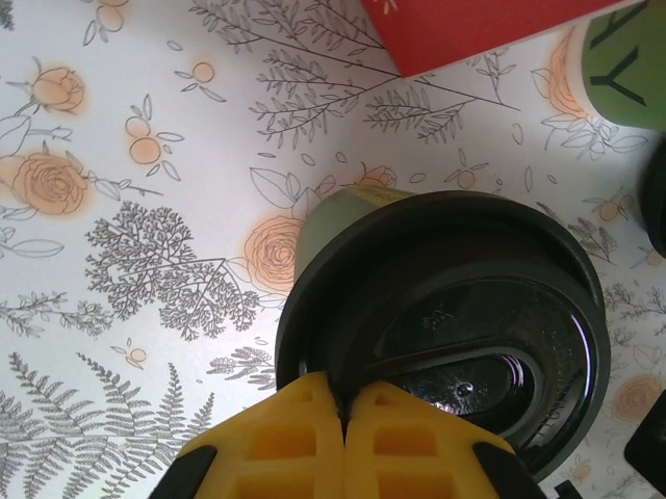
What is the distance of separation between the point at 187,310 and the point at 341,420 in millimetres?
151

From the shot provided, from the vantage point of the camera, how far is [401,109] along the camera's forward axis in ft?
0.62

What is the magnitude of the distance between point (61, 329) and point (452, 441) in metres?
0.20

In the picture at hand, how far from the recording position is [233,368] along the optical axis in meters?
0.22

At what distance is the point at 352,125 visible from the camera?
0.616ft

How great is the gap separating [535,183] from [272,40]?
14.8 centimetres

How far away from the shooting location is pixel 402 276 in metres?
0.09

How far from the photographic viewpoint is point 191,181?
184 mm

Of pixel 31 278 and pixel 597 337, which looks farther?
pixel 31 278

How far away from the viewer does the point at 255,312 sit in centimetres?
20.8

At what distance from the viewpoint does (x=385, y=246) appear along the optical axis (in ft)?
0.30

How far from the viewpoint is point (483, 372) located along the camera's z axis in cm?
9.9

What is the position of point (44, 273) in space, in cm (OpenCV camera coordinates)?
(-13.5, 1.1, 18.5)

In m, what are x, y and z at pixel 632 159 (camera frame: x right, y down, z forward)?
(0.160, -0.049, 0.217)

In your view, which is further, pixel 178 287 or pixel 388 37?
pixel 178 287

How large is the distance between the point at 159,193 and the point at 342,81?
97 millimetres

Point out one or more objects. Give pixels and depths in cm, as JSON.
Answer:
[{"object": "black lid", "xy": [449, 312], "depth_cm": 8.8}, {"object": "green cup", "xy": [629, 62], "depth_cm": 15.6}]

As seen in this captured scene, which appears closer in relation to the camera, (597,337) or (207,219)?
(597,337)
